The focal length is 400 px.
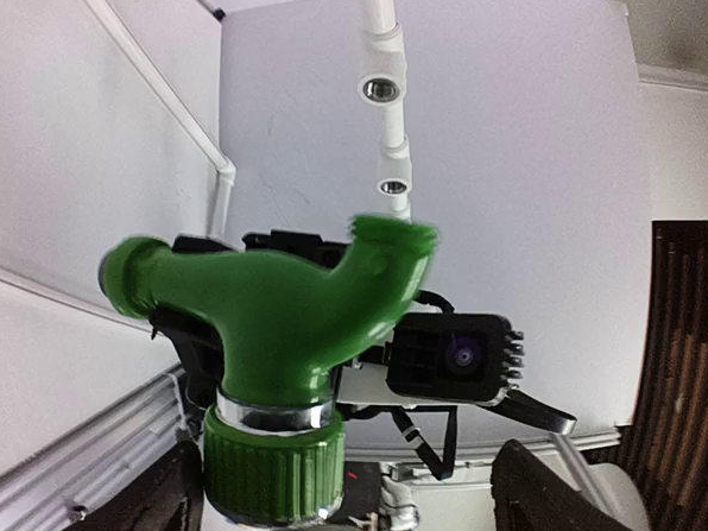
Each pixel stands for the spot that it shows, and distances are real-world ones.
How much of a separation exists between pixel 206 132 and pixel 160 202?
194 millimetres

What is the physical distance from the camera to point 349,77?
2.631 ft

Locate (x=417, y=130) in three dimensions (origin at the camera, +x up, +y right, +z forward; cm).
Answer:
(27.7, 13.1, 79.3)

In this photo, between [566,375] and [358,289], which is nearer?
[358,289]

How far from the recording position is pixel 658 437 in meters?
1.939

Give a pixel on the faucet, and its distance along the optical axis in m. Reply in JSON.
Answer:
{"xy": [279, 323], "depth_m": 0.084}

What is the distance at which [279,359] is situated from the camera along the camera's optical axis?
8.4cm

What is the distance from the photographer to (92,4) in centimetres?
37.9

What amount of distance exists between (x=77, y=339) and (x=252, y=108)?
2.039 feet

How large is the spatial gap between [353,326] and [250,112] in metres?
0.866

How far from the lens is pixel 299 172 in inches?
33.01

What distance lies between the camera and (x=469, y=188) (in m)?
0.791

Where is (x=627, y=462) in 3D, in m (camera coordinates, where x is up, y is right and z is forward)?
(-1.443, 1.987, 2.241)

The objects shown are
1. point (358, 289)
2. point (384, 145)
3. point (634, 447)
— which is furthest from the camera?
point (634, 447)

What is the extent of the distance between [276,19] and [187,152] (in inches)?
15.83

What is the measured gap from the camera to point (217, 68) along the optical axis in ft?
2.572

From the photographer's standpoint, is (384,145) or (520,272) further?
(520,272)

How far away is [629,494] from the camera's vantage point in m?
2.006
